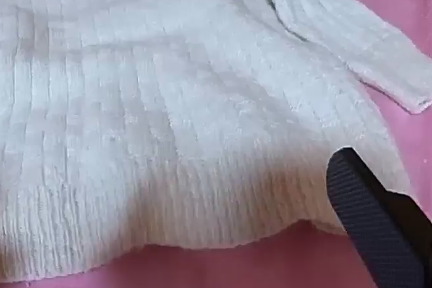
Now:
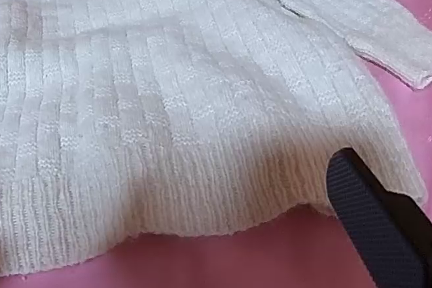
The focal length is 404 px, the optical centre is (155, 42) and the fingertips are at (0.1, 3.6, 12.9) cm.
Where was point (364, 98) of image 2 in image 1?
[363, 121]
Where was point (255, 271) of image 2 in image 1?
[256, 284]
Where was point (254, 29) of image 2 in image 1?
[259, 50]
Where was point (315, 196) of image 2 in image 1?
[315, 213]
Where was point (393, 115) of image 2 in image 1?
[390, 138]
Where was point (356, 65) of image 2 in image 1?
[356, 89]
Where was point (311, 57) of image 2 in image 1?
[313, 79]
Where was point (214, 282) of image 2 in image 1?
out of view
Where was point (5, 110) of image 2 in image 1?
[11, 119]
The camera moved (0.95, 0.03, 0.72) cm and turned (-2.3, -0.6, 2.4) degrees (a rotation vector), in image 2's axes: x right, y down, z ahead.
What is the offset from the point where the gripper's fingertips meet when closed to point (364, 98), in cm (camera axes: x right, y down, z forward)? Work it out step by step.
Match in image 1: (363, 121)
Lens distortion: too large to triangulate
Depth ≈ 25.3 cm
Right of the camera ≈ 14.5 cm
Down from the camera ≈ 3.9 cm
Offset = (right, down, depth) - fingertips = (14.5, 3.9, 25.3) - (0.1, 3.6, 12.9) = (14.4, 0.3, 12.4) cm
Between the fingers? no
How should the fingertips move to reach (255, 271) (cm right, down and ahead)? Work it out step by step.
Match in image 1: (256, 284)
Lens distortion: too large to triangulate
Depth ≈ 18.4 cm
Right of the camera ≈ 5.3 cm
Down from the camera ≈ 12.2 cm
Offset = (right, down, depth) - fingertips = (5.3, 12.2, 18.4) - (0.1, 3.6, 12.9) = (5.2, 8.6, 5.5) cm
Between the fingers? no
